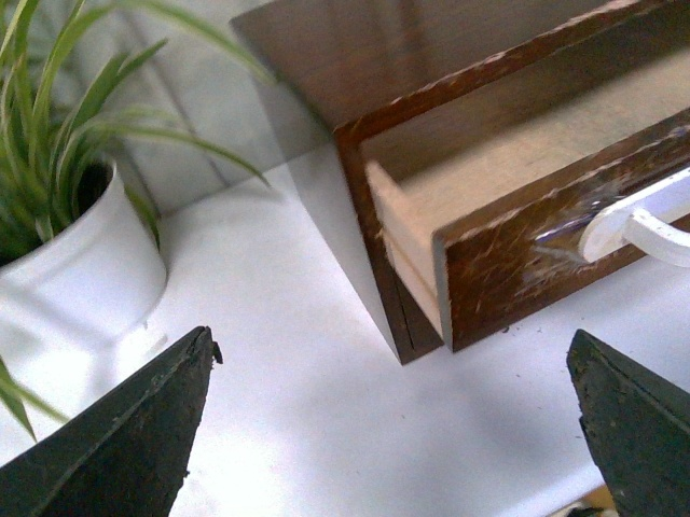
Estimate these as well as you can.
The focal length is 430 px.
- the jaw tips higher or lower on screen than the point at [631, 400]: higher
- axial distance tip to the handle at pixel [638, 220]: 3.0 inches
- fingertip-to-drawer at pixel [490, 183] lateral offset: 2.8 inches right
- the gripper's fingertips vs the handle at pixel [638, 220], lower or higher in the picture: lower
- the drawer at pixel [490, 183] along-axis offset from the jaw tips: 6.0 inches
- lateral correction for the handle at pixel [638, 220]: 4.2 inches right
